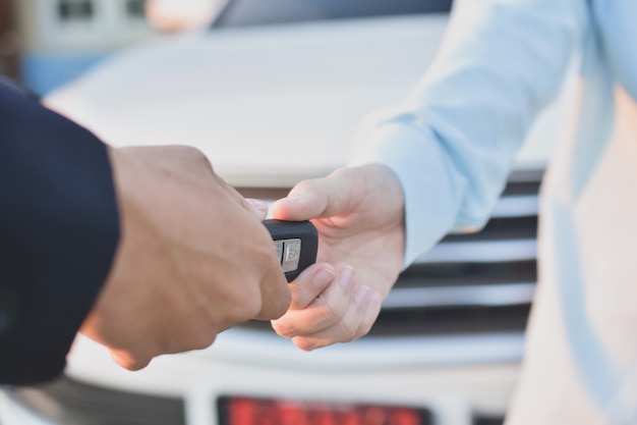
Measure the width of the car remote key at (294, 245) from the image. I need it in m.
0.030 m
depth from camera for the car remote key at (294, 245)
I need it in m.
0.809 m
